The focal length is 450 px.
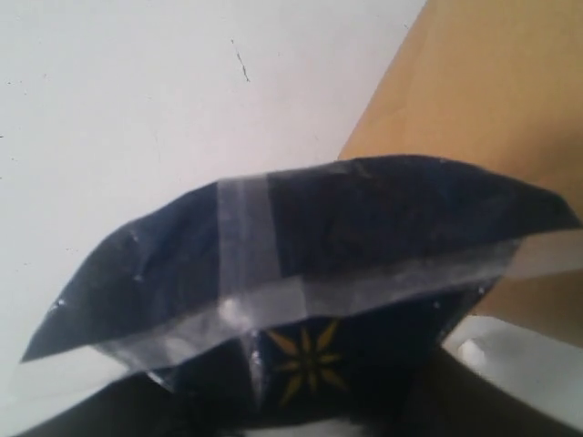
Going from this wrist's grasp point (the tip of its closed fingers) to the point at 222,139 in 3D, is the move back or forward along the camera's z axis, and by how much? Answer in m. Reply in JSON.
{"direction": "forward", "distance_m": 0.265}

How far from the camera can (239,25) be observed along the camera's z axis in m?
0.409

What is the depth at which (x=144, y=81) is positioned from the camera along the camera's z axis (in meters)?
0.397

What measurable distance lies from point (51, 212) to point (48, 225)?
0.011 m

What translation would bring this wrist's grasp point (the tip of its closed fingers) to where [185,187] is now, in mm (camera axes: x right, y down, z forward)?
(-89, -41, 255)

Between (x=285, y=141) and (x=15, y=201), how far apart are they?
0.228 m

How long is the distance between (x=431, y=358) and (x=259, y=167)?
0.308m

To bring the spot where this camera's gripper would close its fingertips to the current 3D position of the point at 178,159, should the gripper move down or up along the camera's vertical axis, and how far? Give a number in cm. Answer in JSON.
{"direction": "up", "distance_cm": 6.5}

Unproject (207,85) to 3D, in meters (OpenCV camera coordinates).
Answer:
(-0.073, -0.100, 0.396)

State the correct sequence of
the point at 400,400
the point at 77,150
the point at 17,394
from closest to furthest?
the point at 400,400
the point at 17,394
the point at 77,150

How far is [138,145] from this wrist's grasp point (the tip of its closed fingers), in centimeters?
30.5

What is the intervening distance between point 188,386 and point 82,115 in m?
0.370

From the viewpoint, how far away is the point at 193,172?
1.240ft

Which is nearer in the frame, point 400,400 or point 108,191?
point 400,400

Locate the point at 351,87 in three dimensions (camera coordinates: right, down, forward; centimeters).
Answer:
(5.4, -9.7, 39.6)

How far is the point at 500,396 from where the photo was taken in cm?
6.9

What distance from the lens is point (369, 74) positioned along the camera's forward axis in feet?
1.308

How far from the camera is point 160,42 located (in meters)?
0.405

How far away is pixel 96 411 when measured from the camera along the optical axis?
0.214 feet

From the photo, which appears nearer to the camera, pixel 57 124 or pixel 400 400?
pixel 400 400

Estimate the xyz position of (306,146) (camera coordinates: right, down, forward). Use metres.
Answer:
(0.014, -0.045, 0.384)

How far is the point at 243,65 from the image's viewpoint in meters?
0.401

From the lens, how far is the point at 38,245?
365 millimetres

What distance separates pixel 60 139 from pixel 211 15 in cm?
17.2

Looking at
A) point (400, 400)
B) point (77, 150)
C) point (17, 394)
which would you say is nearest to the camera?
point (400, 400)

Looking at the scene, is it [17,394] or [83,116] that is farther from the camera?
[83,116]

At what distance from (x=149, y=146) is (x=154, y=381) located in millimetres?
334
